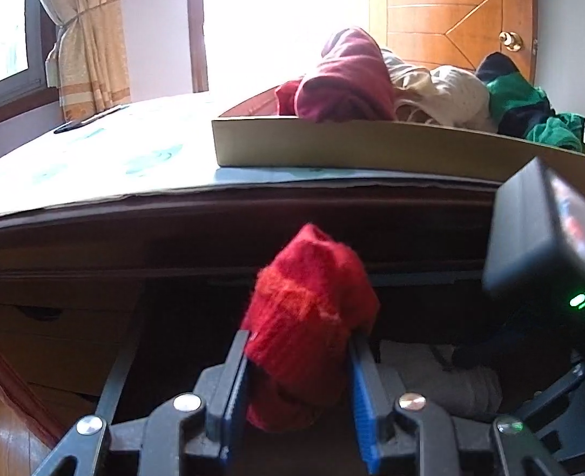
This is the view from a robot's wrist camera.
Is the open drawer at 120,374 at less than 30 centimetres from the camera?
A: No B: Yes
B
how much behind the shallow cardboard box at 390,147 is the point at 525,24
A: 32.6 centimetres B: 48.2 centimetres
B
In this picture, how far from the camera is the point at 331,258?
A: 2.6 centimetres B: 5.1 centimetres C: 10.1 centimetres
C
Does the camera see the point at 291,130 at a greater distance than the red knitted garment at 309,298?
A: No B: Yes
B
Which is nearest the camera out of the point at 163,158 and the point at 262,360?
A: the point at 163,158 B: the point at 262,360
B
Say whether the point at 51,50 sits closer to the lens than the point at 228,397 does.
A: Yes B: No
B
